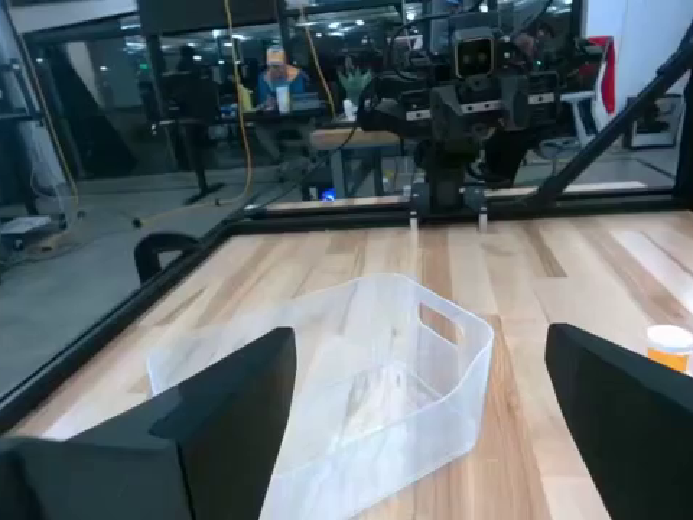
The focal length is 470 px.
Is the pale round cap near (670,338) located on the left relative to the gripper in this image? (yes/no)
Answer: No.
Distance from the jaw tips to the pale round cap near (670,338) along the approach axis? A rough figure will do.
Answer: Roughly 6 inches.
